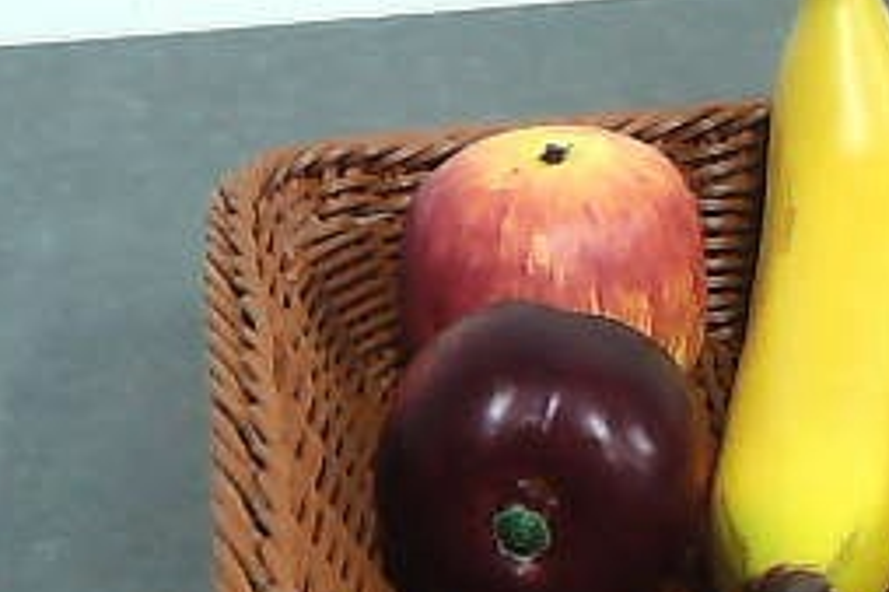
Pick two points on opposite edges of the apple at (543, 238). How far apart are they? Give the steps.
Real size ≈ 6.4 cm
Edges: (408, 228), (704, 251)
Size in pixels = √((704 − 408)² + (251 − 228)²) = 297 px
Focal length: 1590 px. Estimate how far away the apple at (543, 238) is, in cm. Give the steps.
Distance from the camera = focal length × real size / size in pixels = 1590 × 6.4 / 297 = 34.3 cm
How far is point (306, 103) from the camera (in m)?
0.622
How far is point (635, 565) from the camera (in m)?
0.296
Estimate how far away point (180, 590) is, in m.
0.352
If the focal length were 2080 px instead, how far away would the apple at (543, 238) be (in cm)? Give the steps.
Distance from the camera = focal length × real size / size in pixels = 2080 × 6.4 / 297 = 44.8 cm
